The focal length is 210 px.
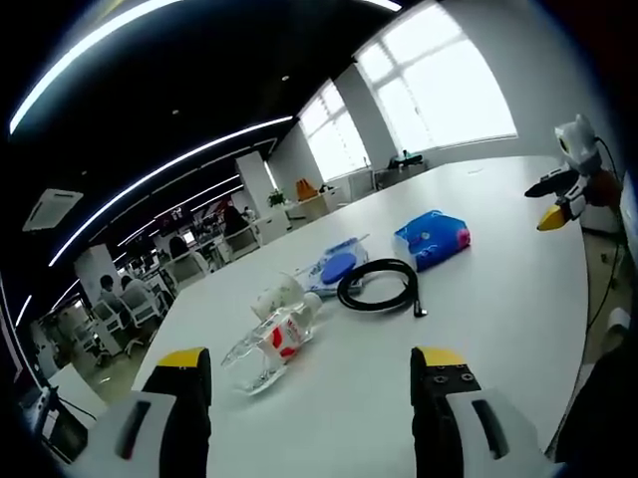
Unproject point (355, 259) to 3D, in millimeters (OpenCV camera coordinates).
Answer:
(86, 14, 446)

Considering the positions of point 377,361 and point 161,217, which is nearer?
point 377,361

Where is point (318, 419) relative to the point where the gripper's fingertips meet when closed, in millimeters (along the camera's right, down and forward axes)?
(6, 117, 41)

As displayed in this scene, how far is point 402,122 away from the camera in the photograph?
8.006 feet

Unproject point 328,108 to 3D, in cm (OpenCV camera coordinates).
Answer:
(27.2, -290.0, 352.9)

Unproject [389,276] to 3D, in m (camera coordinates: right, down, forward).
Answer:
(0.133, 0.042, 0.362)

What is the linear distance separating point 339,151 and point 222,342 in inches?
168.69

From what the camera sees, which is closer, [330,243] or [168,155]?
[330,243]

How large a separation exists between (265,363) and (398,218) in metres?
0.590

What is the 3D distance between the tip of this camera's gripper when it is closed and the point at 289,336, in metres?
0.149

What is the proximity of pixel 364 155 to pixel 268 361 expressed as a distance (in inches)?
151.02

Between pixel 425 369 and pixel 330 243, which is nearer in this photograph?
pixel 425 369

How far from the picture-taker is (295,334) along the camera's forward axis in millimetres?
266

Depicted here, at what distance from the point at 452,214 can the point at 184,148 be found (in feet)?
16.609

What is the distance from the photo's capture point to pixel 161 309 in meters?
2.499

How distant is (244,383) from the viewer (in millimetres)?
215

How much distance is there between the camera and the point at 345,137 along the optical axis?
3618 mm

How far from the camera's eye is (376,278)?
0.374m

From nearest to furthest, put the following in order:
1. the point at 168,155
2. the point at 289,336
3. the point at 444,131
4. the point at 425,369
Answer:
the point at 425,369
the point at 289,336
the point at 444,131
the point at 168,155

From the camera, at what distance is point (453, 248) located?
324 mm

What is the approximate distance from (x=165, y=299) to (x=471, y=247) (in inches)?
146.86

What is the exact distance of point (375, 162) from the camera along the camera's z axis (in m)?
3.248

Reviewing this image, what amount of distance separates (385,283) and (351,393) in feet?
0.679

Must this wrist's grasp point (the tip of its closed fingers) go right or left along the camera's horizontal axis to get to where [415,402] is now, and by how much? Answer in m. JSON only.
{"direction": "right", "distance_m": 0.046}

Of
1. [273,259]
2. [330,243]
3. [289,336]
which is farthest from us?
[273,259]

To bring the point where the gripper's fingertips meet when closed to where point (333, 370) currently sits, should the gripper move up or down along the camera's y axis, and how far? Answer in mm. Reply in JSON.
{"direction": "down", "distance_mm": 89}

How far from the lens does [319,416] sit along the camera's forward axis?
0.168m
